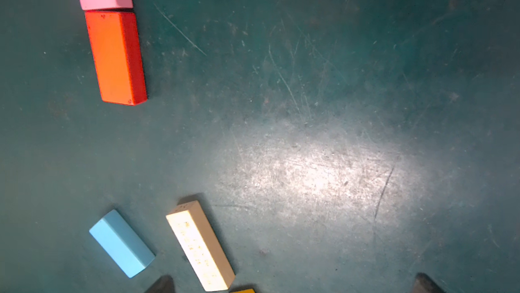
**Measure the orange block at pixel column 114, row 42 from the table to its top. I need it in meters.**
0.015

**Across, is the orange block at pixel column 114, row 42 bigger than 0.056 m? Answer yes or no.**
no

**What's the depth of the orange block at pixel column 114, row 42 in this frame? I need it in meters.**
0.188

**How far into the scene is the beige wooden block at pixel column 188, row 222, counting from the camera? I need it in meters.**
0.223

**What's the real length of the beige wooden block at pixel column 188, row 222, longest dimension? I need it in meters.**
0.080

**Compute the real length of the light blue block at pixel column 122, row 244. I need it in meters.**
0.058

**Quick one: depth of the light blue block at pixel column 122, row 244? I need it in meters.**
0.256

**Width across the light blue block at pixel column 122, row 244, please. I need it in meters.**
0.031

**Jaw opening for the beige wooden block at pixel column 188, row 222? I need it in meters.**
0.029

